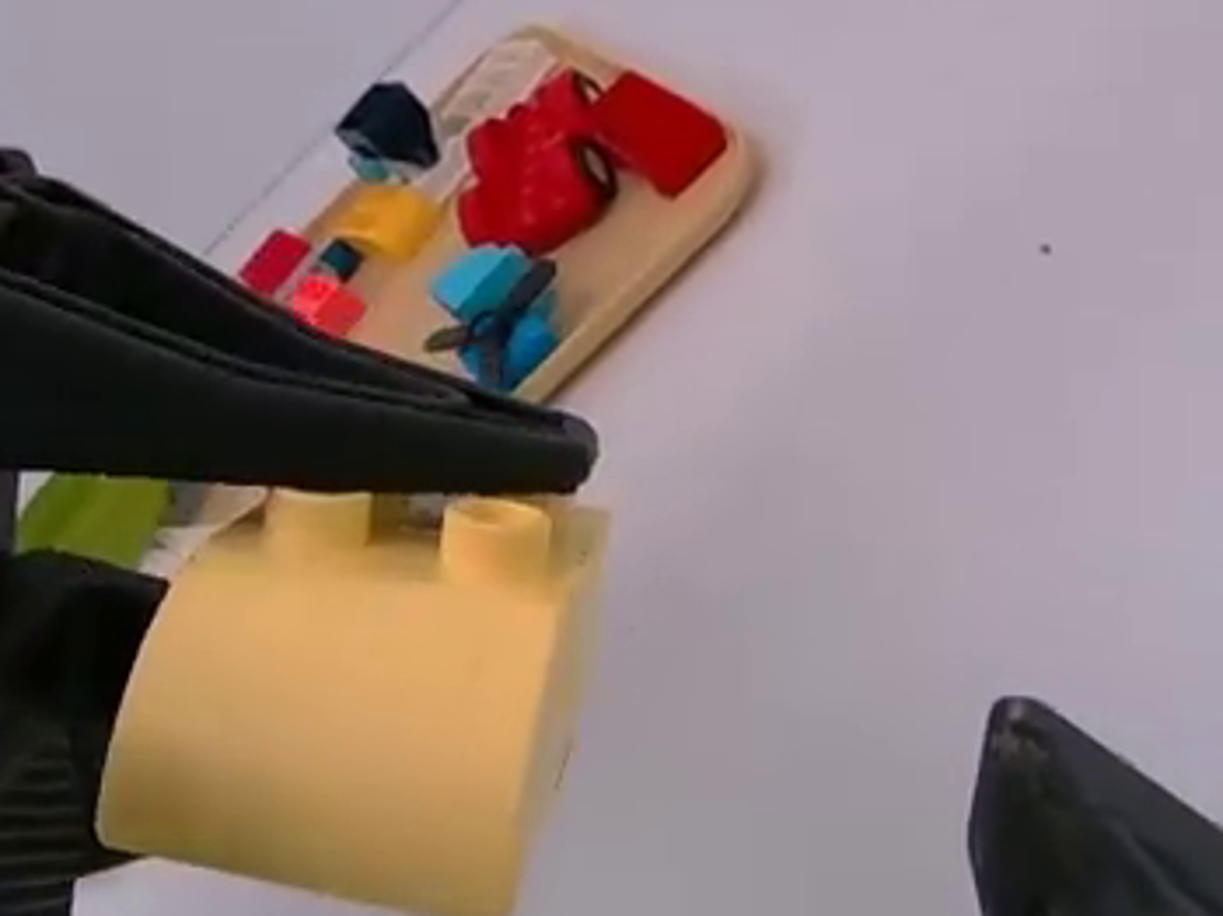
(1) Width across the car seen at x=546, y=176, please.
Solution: 6.5 centimetres
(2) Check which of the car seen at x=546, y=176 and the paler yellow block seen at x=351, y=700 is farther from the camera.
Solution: the car
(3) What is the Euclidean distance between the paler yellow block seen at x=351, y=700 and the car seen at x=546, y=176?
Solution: 44.0 centimetres
